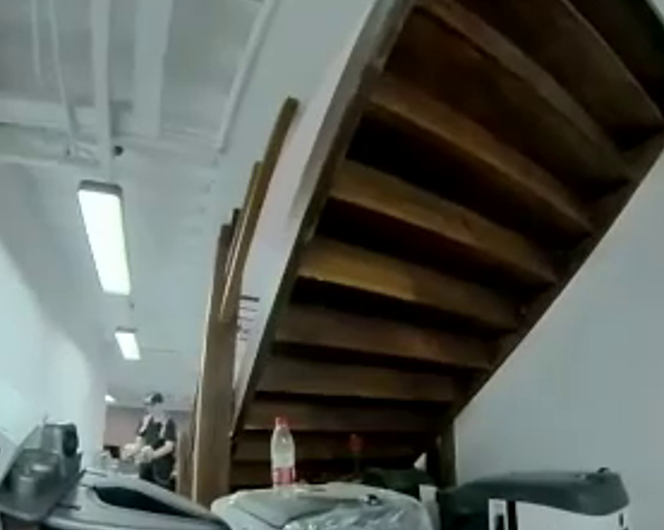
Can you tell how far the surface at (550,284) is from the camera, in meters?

About 1.455 m from the camera.

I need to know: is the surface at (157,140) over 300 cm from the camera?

No

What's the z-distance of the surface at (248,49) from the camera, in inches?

Around 42.2 in.

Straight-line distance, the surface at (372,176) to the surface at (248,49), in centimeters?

Estimated: 54.7 cm.

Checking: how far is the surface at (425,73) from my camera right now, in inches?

That's 39.5 in.

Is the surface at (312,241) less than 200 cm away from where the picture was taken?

Yes

